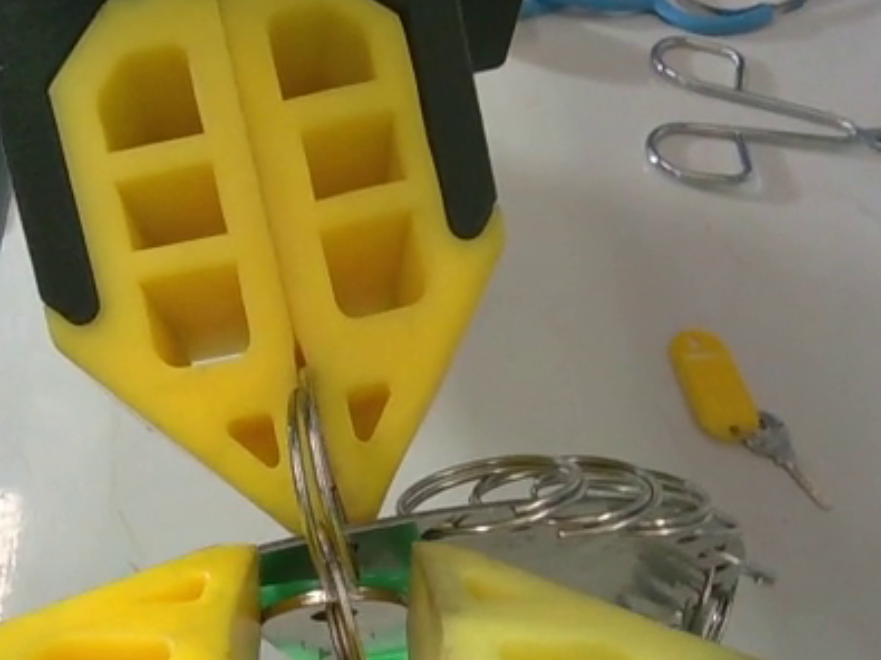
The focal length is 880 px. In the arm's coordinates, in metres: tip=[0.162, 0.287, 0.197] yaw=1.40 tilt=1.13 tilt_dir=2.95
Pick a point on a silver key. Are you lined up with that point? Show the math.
Silver key: pixel (770, 442)
Going straight down, the gripper lands at: (336, 587)
Error right in the image ≈ 0.163 m
Error up in the image ≈ 0.113 m
Image right, in the arm's axes = (cos(yaw), sin(yaw)) = (cos(1.40), sin(1.40)) = (0.170, 0.985)
Image up, in the arm's axes = (-sin(yaw), cos(yaw)) = (-0.985, 0.170)
Move = error right * image right + error up * image up = 0.163 * (0.170, 0.985) + 0.113 * (-0.985, 0.170) = (-0.084, 0.180) m
Target = tip + move = (0.162, 0.287) + (-0.084, 0.180) = (0.078, 0.467) m
Length of the move = sqrt((-0.084)^2 + 0.180^2) = 0.199 m
Lined up (within 0.02 m)? 0.199 >= 0.02, so no
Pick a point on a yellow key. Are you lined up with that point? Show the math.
Yellow key: pixel (721, 402)
Going straight down, the gripper lands at: (336, 587)
Error right in the image ≈ 0.148 m
Error up in the image ≈ 0.127 m
Image right, in the arm's axes = (cos(yaw), sin(yaw)) = (cos(1.40), sin(1.40)) = (0.170, 0.985)
Image up, in the arm's axes = (-sin(yaw), cos(yaw)) = (-0.985, 0.170)
Move = error right * image right + error up * image up = 0.148 * (0.170, 0.985) + 0.127 * (-0.985, 0.170) = (-0.100, 0.167) m
Target = tip + move = (0.162, 0.287) + (-0.100, 0.167) = (0.062, 0.454) m
Length of the move = sqrt((-0.100)^2 + 0.167^2) = 0.195 m
Lined up (within 0.02 m)? 0.195 >= 0.02, so no
